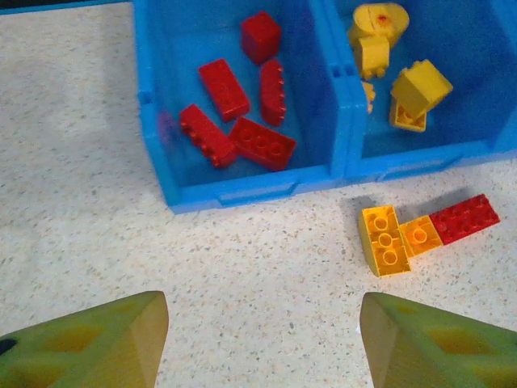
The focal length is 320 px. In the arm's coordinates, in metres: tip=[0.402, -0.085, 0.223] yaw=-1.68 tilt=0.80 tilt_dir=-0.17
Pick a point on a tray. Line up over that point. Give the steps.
Tray: pixel (242, 194)
Where the gripper would land: (249, 303)
Offset right in the image ≈ -0.009 m
Offset up in the image ≈ 0.089 m
Image right, in the arm's axes = (cos(yaw), sin(yaw)) = (cos(-1.68), sin(-1.68)) = (-0.109, -0.994)
Image up, in the arm's axes = (-sin(yaw), cos(yaw)) = (0.994, -0.109)
Move = offset right × image right + offset up × image up = -0.009 × (-0.109, -0.994) + 0.089 × (0.994, -0.109) = (0.089, -0.001) m
Target = tip + move = (0.402, -0.085) + (0.089, -0.001) = (0.491, -0.086) m
Length of the move = √(0.089² + (-0.001)²) = 0.089 m
Lined up already (within 0.02 m)? 0.089 ≥ 0.02, so no
